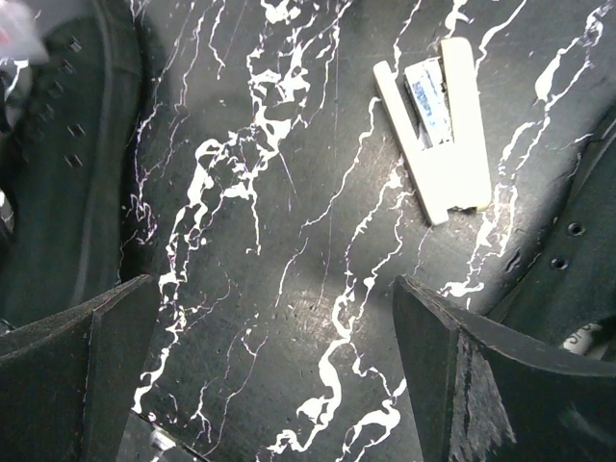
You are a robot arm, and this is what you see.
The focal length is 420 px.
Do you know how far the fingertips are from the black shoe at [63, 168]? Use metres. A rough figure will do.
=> 0.21 m
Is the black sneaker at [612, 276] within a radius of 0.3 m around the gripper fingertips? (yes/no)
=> Yes
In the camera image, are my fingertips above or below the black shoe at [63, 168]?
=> Below
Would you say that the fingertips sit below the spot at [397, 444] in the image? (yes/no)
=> No
